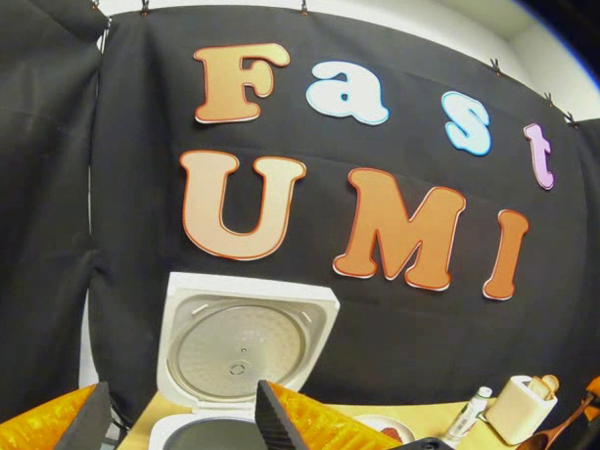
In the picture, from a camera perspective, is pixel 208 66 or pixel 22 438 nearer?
pixel 22 438

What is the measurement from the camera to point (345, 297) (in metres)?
0.814

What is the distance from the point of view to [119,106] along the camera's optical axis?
80.5 cm

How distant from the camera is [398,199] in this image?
0.823m

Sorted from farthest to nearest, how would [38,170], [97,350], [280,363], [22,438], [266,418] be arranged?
[97,350] → [38,170] → [280,363] → [266,418] → [22,438]

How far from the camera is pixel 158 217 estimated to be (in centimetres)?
84.5

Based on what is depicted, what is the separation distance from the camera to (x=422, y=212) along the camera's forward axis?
82.8 centimetres

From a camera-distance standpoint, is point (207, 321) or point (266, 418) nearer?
point (266, 418)

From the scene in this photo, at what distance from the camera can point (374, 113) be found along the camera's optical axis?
0.841 m

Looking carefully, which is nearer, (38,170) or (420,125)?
(38,170)

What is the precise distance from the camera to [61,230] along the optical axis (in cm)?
64.9

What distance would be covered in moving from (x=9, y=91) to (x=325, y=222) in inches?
33.34

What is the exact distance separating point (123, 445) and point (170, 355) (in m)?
0.303

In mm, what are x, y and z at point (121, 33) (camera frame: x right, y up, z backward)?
(-529, 822, -801)

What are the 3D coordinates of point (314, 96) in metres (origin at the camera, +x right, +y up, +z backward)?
(0.072, 0.410, -0.832)

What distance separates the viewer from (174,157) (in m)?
0.832

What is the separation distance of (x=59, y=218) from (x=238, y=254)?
1.651ft

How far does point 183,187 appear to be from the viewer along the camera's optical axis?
82.7 cm

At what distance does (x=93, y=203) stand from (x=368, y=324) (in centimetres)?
89.5

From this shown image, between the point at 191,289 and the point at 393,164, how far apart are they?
68.9 cm

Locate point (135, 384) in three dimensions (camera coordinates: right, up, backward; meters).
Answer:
(-0.513, -0.618, -0.813)

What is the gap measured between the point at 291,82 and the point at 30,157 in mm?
730

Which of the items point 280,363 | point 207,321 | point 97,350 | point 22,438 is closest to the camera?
point 22,438
